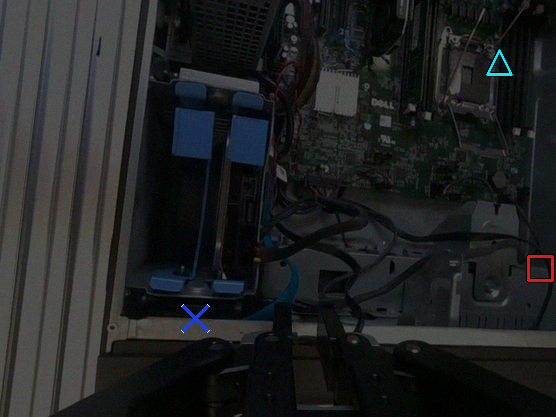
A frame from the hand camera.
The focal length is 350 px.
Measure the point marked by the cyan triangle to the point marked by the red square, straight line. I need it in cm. 24.4 cm
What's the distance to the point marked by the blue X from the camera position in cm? 17.3 cm
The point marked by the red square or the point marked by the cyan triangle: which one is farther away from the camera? the point marked by the cyan triangle
